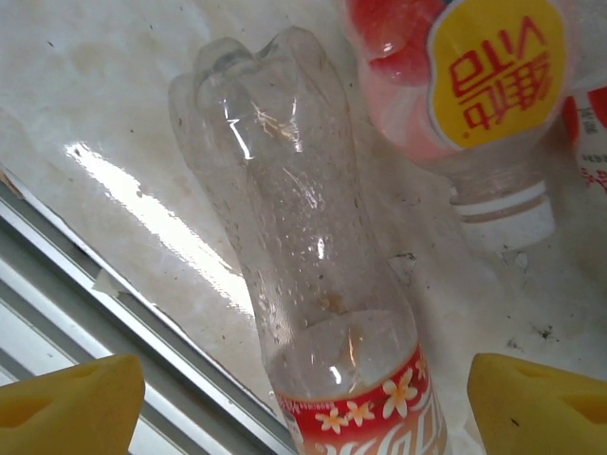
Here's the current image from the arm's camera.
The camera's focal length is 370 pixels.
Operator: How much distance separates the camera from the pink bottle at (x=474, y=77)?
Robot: 10.2 centimeters
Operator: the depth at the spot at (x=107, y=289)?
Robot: 18.9 centimeters
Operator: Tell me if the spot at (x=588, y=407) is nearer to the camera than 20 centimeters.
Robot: Yes
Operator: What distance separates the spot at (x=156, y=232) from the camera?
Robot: 17.6 centimeters
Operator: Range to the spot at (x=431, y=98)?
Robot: 11.0 centimeters
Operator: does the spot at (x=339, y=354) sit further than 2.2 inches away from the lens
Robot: Yes
